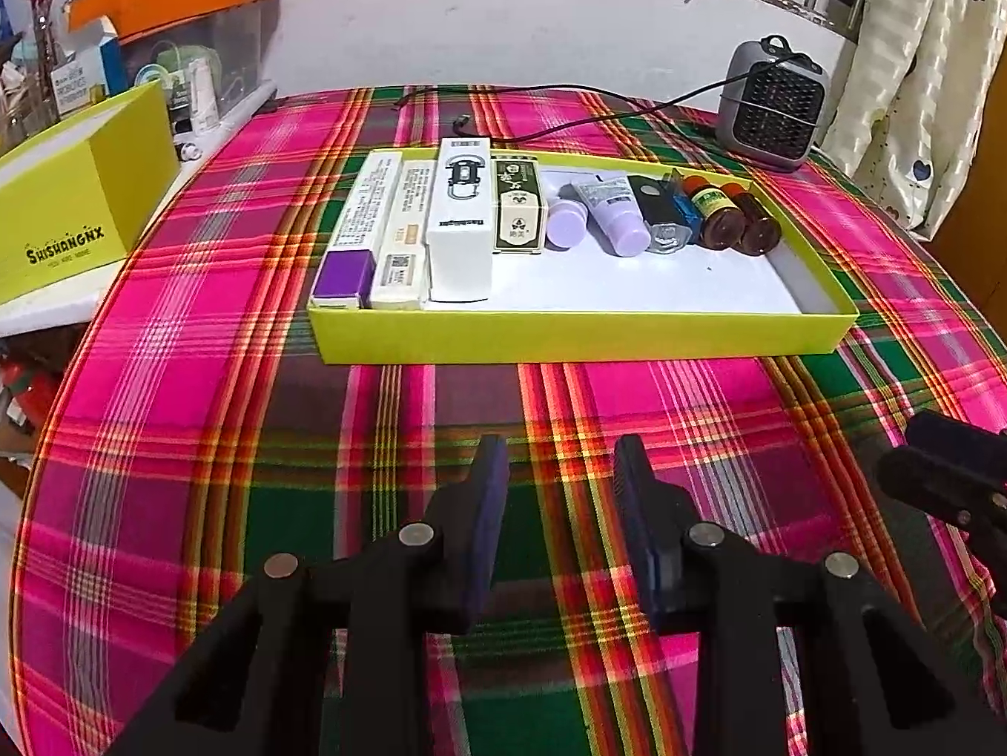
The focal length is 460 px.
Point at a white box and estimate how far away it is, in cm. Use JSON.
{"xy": [460, 227], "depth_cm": 19.2}
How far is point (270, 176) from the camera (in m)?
0.29
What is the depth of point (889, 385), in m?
0.23
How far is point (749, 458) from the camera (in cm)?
18.5
